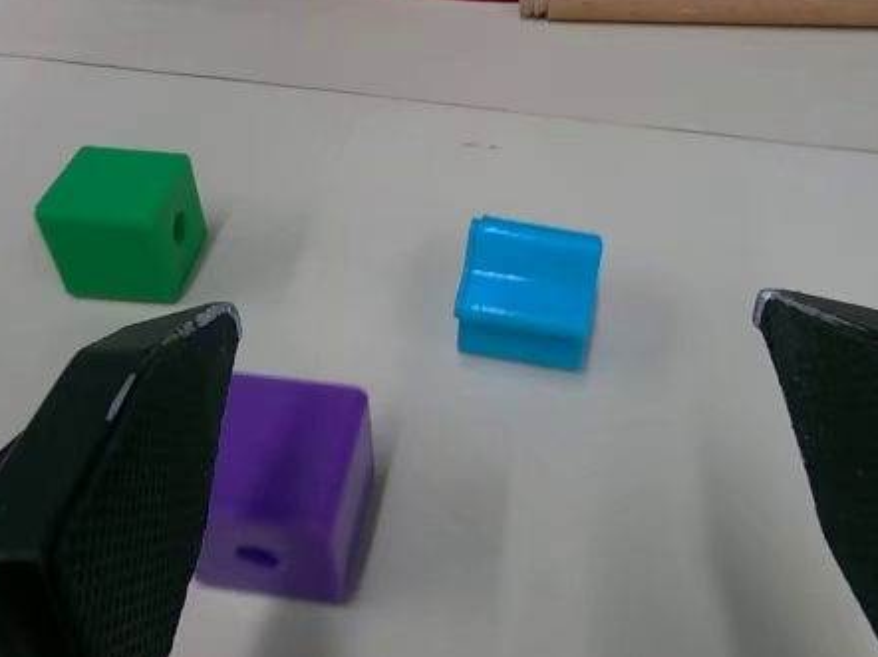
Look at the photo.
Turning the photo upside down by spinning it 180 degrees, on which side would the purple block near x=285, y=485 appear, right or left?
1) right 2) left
1
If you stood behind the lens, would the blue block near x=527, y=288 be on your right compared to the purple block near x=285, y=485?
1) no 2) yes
2
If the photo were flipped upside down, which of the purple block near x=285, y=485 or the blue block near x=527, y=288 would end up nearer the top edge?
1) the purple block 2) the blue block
1
